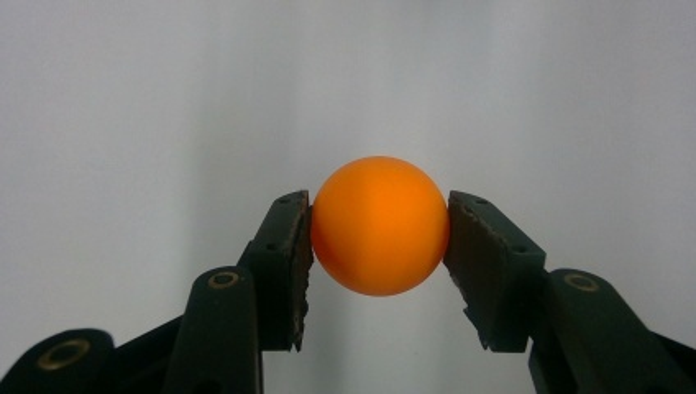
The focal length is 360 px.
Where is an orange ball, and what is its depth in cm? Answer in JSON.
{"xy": [380, 220], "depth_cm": 7.9}
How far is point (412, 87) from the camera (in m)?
0.224
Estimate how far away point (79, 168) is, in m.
0.250
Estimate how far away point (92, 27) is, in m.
0.258
